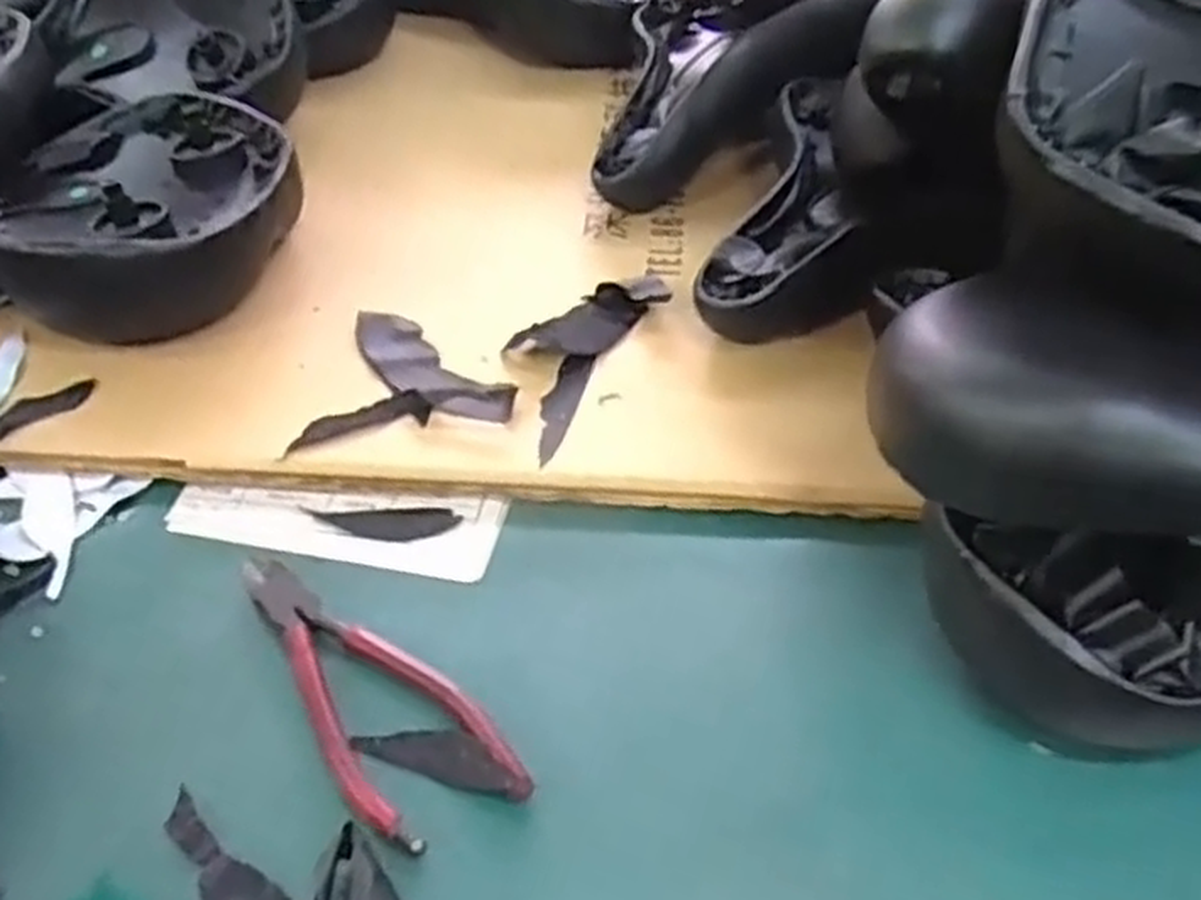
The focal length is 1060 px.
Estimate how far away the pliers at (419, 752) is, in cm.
40.7
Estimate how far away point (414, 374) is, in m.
0.519
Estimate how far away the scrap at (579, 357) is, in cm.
54.2
